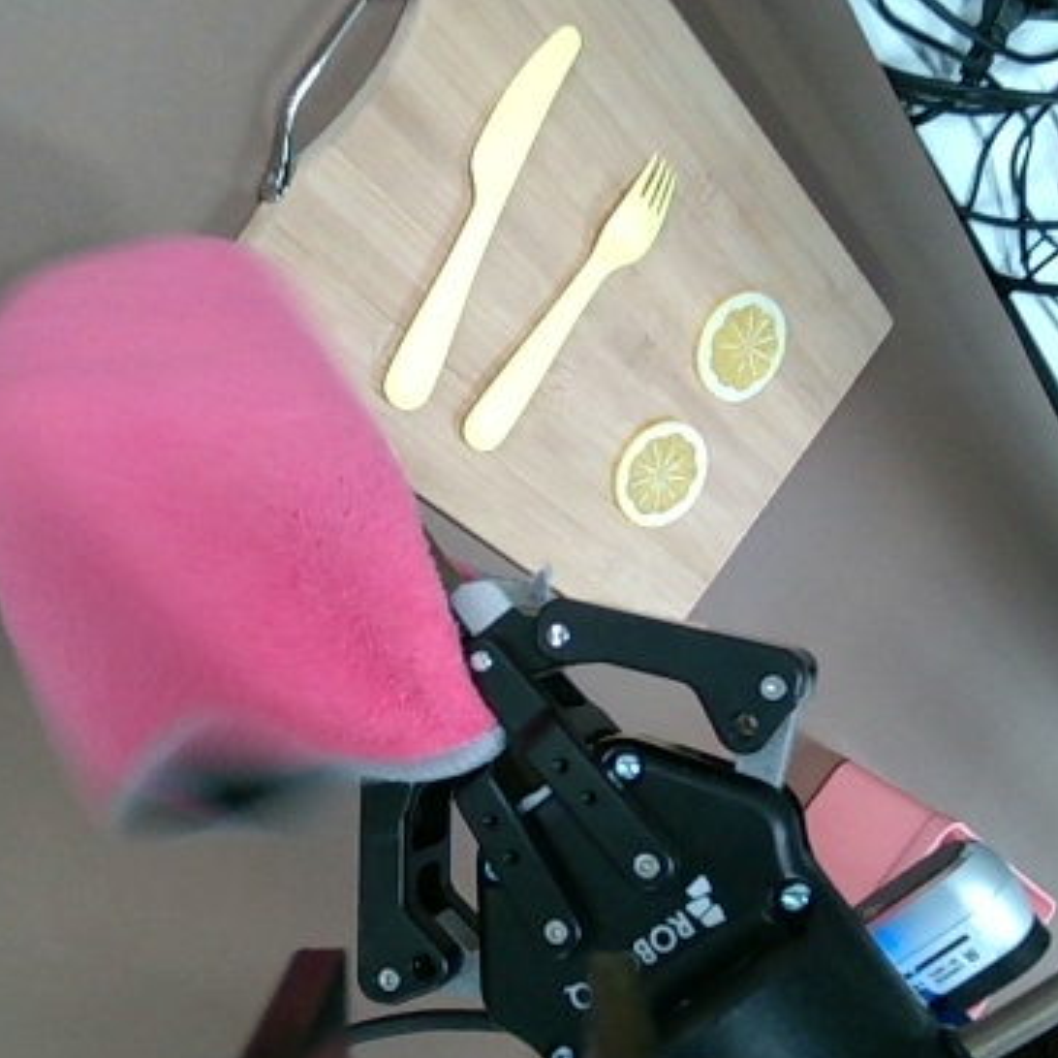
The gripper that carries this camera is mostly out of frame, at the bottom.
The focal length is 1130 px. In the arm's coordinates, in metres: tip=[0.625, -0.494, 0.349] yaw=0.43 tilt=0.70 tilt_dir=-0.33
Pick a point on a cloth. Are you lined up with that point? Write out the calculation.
Cloth: at (199, 536)
Going straight down, the gripper lands at: (256, 709)
Gap right in the picture ≈ 0.002 m
Gap up in the picture ≈ 0.026 m
Picture right, in the arm's axes = (cos(yaw), sin(yaw)) = (cos(0.43), sin(0.43)) = (0.909, 0.417)
Picture up, in the arm's axes = (-sin(yaw), cos(yaw)) = (-0.417, 0.909)
Move = gap right · picture right + gap up · picture up = 0.002 · (0.909, 0.417) + 0.026 · (-0.417, 0.909) = (-0.009, 0.024) m
Target = tip + move = (0.625, -0.494) + (-0.009, 0.024) = (0.616, -0.470) m
Distance to move = √((-0.009)² + 0.024²) = 0.026 m
Lined up (within 0.02 m)? 0.026 ≥ 0.02, so no
